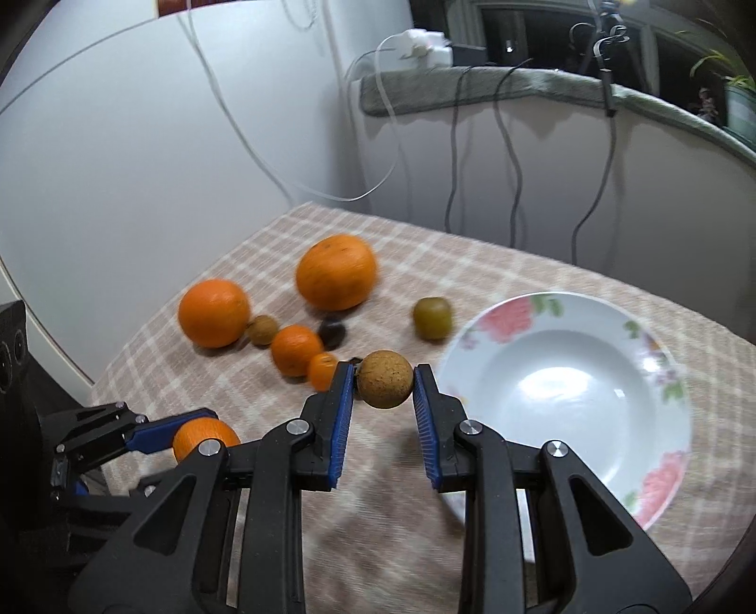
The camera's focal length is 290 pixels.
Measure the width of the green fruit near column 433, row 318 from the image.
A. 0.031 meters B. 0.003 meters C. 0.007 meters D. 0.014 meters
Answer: A
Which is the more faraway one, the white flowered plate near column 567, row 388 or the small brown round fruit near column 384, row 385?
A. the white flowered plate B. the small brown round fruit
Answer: A
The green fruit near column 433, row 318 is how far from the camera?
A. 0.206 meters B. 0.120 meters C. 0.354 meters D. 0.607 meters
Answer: A
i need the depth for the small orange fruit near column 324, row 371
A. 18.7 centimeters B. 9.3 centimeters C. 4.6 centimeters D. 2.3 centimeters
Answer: A
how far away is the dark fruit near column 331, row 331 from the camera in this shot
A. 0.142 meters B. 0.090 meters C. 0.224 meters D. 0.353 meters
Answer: C
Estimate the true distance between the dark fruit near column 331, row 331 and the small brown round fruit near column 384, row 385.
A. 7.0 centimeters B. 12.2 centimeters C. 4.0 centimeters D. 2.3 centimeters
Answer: B
